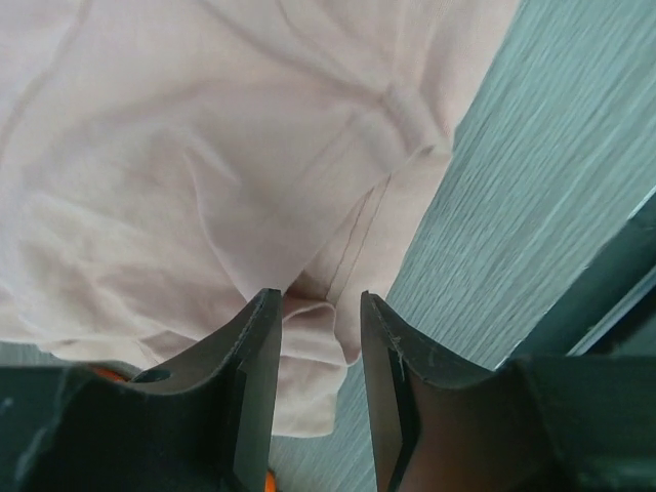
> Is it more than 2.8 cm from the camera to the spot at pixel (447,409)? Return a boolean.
True
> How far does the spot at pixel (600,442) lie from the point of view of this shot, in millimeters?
About 31 mm
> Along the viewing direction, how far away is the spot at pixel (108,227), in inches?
About 7 in
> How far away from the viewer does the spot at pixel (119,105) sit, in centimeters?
About 17 cm
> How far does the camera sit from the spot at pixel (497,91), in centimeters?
About 15 cm
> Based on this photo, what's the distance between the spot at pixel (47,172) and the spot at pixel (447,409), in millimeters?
About 190 mm
